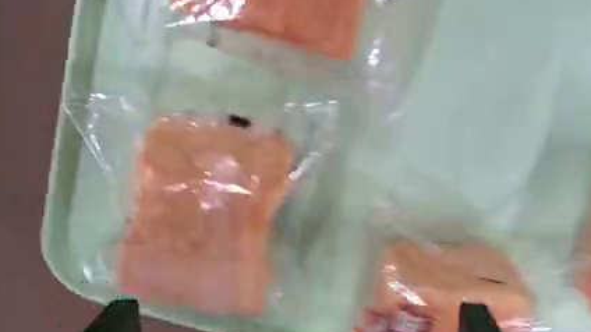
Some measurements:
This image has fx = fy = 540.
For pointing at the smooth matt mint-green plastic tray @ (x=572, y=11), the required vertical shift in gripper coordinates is up.
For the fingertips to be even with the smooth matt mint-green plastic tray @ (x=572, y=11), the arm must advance 11 cm.
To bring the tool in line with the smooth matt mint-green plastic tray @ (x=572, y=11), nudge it right.
